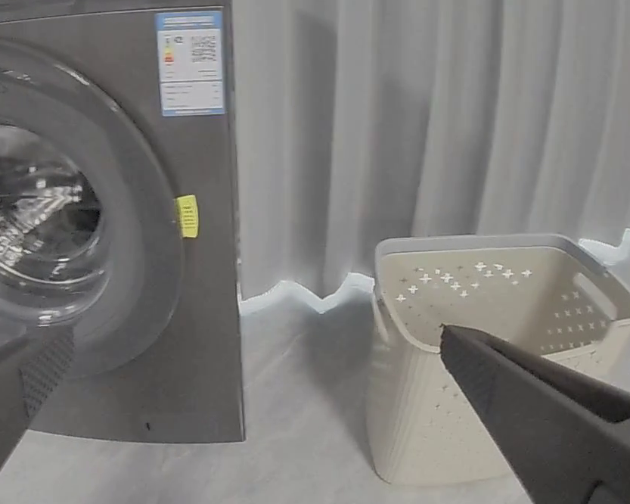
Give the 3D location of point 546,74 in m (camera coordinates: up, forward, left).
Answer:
(0.403, 0.867, -0.603)

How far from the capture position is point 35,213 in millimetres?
483

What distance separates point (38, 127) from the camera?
355 mm

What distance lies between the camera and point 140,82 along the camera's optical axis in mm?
351

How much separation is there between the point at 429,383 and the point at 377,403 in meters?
0.175

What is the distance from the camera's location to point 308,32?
741 millimetres

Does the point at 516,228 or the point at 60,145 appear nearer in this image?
the point at 60,145

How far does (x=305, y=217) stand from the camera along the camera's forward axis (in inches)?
38.81

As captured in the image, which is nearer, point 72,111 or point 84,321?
point 72,111

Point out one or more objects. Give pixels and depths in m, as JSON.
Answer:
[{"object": "small yellow tag", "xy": [185, 215], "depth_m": 0.444}]

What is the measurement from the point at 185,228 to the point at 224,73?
190mm

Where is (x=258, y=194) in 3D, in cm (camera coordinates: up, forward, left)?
(13.3, 91.0, 13.1)

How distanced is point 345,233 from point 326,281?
13.8 centimetres

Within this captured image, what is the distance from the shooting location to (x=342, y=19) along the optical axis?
702mm

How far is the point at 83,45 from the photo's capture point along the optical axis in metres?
0.316

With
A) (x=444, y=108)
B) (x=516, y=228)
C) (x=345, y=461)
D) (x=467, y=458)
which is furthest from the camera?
(x=516, y=228)

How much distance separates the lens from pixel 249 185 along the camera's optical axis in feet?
2.920

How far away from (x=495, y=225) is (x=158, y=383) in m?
0.902
